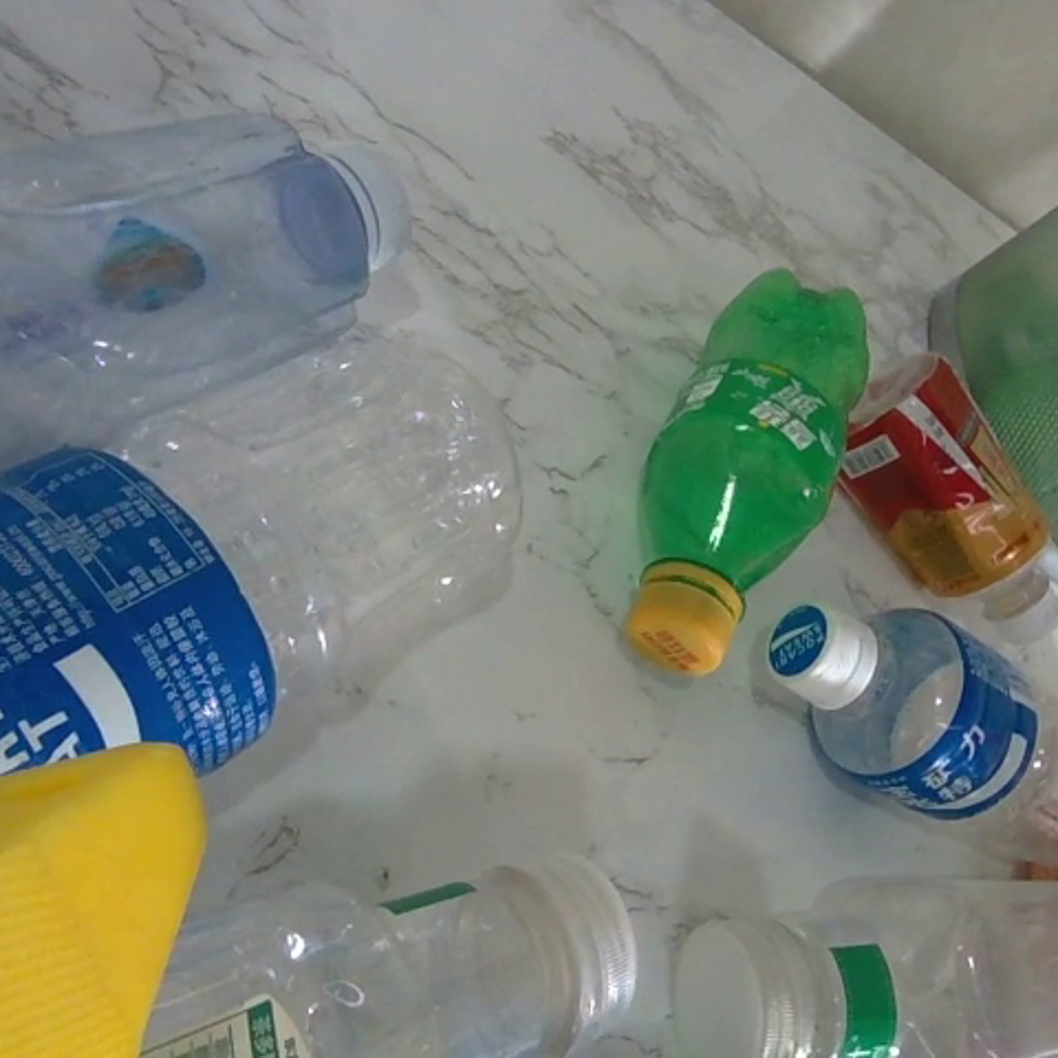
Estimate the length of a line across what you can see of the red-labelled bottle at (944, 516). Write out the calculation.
Actual size: about 5.8 cm
Edge pixels: (894, 548), (1016, 473)
Size in the image = sqrt((1016 - 894)^2 + (548 - 473)^2) = 143 px
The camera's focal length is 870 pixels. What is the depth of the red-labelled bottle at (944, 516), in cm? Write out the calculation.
Distance = focal length * actual size / size in the image = 870 * 5.8 / 143 = 35.3 cm
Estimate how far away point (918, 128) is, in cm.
57.9
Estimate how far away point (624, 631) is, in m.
0.27
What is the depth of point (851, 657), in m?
0.27
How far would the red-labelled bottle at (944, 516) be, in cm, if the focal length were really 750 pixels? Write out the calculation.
Distance = focal length * actual size / size in the image = 750 * 5.8 / 143 = 30.4 cm
